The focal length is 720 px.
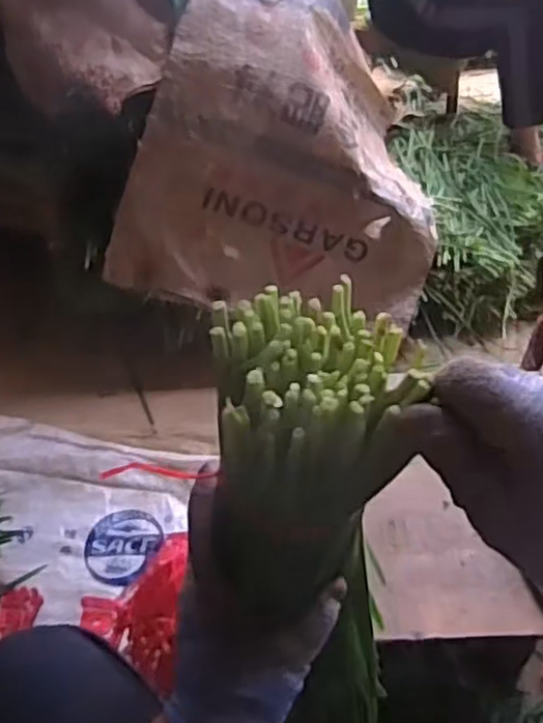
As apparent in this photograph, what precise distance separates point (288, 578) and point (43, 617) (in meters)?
0.728

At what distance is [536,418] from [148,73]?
97.4 cm

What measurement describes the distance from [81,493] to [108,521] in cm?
6.6

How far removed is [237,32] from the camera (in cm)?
111.8

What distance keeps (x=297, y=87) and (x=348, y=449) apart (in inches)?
37.54

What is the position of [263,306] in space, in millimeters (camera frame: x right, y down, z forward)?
(-4, -32, 374)

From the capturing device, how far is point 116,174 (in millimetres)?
1214

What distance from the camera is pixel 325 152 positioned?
1167 mm

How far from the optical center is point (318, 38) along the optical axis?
1.189 meters

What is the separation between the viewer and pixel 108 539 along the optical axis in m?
1.110

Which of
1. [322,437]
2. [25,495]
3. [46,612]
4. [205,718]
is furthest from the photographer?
[25,495]

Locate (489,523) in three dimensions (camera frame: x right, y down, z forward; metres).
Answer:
(0.100, 0.070, 0.338)

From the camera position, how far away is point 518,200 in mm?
1416

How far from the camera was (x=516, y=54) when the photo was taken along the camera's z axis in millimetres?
1500

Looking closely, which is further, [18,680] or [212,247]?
[212,247]

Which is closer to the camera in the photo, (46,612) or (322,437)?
(322,437)

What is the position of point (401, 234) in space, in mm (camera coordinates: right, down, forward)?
(232, -233, 1243)

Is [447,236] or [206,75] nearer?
[206,75]

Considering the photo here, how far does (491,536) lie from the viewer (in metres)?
0.340

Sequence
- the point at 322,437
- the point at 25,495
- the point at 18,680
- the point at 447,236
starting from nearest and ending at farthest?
the point at 322,437
the point at 18,680
the point at 25,495
the point at 447,236

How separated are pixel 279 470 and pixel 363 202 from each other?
0.929 metres

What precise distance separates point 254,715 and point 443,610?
0.381m

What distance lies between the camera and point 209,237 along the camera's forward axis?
122.1 cm
